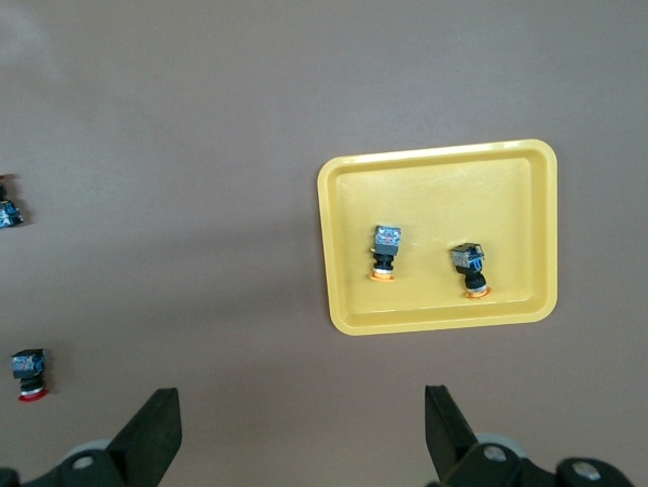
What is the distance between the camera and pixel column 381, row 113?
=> 592 mm
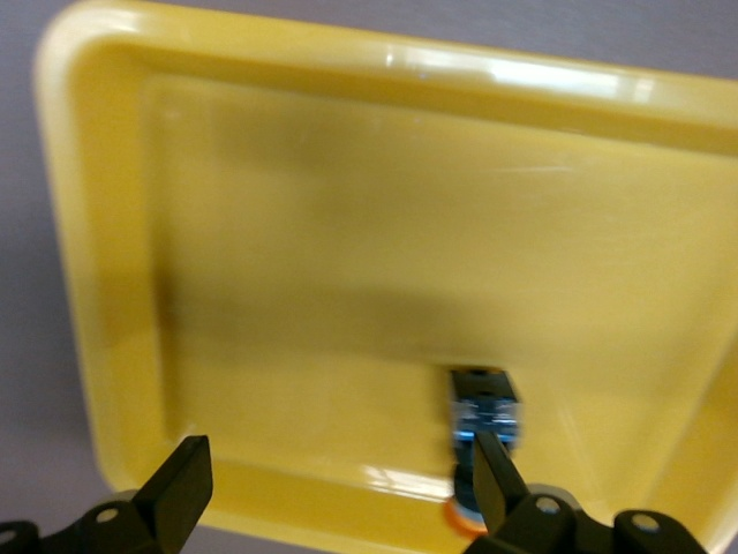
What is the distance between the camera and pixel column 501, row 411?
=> 206 mm
